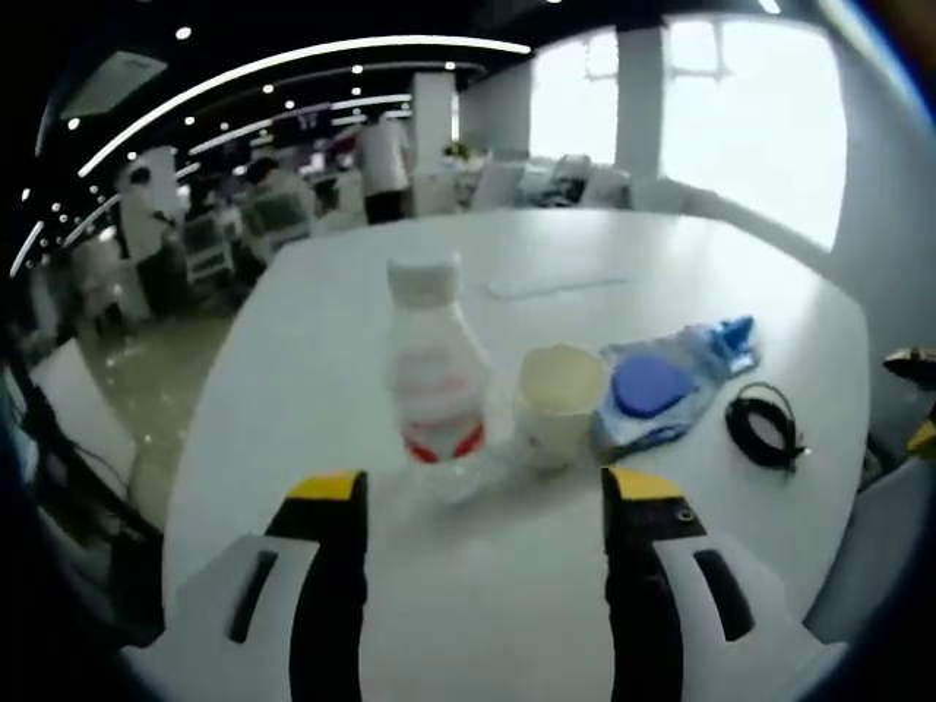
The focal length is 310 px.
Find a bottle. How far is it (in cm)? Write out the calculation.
Location: (436, 366)
Endpoints: (388, 377), (489, 377)
Apparent span = 489 - 388 = 101 px
Real span ≈ 5.1 cm
Distance from the camera = focal length · real span / apparent span = 310 · 5.1 / 101 = 15.7 cm
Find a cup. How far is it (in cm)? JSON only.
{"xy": [563, 379], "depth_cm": 22.0}
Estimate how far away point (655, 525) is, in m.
0.065
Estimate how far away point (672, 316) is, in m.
0.437
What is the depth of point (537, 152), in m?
3.738
